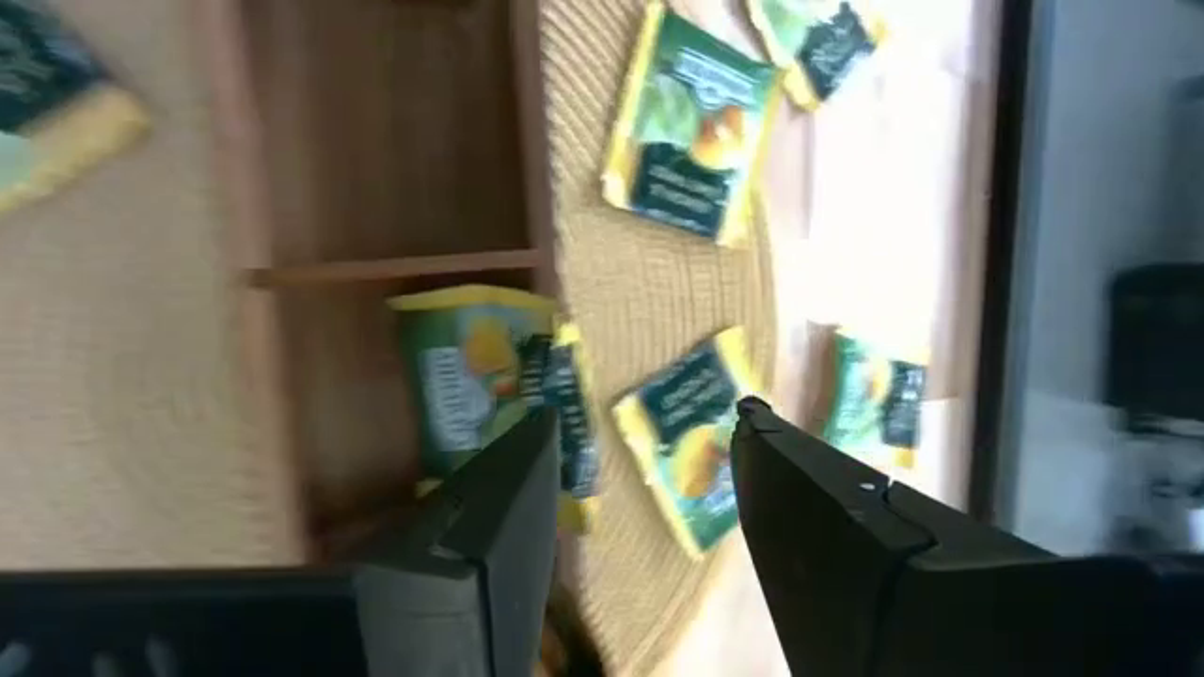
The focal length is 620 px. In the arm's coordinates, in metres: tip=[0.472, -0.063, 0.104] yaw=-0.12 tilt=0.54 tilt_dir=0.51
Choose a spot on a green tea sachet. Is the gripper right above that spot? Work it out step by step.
Green tea sachet: pixel (700, 93)
Spot straight below the gripper: (554, 398)
Offset right in the image ≈ 0.080 m
Offset up in the image ≈ 0.102 m
Image right, in the arm's axes = (cos(yaw), sin(yaw)) = (cos(-0.12), sin(-0.12)) = (0.993, -0.120)
Image up, in the arm's axes = (-sin(yaw), cos(yaw)) = (0.120, 0.993)
Move = offset right * image right + offset up * image up = 0.080 * (0.993, -0.120) + 0.102 * (0.120, 0.993) = (0.092, 0.092) m
Target = tip + move = (0.472, -0.063) + (0.092, 0.092) = (0.564, 0.029) m
Length of the move = sqrt(0.092^2 + 0.092^2) = 0.130 m
Lined up (within 0.02 m)? 0.130 >= 0.02, so no
